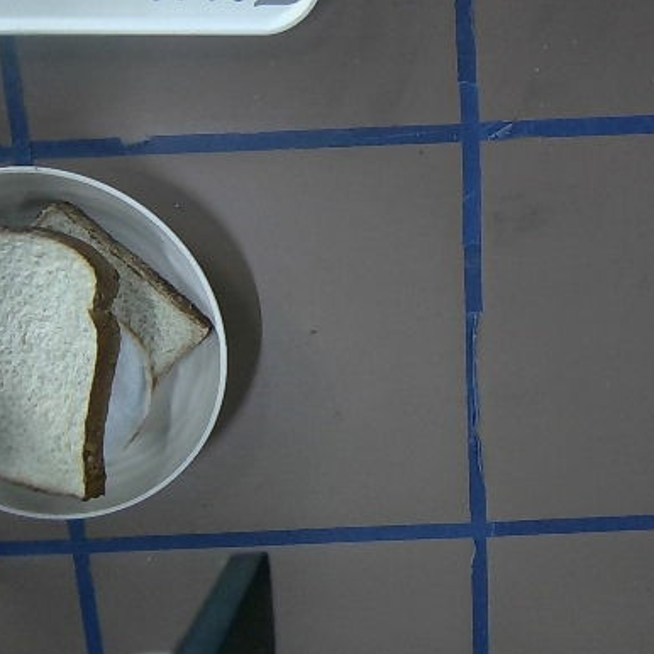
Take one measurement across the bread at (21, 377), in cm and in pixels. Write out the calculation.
Actual size ~ 13.4 cm
Edge pixels: (11, 480), (36, 229)
Apparent size = sqrt((36 - 11)**2 + (480 - 229)**2) = 252 px
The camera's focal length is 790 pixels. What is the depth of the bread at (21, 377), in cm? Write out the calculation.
Distance from the camera = focal length * actual size / apparent size = 790 * 13.4 / 252 = 42.0 cm
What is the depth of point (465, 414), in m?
0.463
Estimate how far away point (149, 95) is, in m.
0.423
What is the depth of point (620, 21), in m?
0.417
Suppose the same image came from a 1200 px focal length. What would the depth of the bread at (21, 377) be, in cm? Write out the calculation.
Distance from the camera = focal length * actual size / apparent size = 1200 * 13.4 / 252 = 63.8 cm
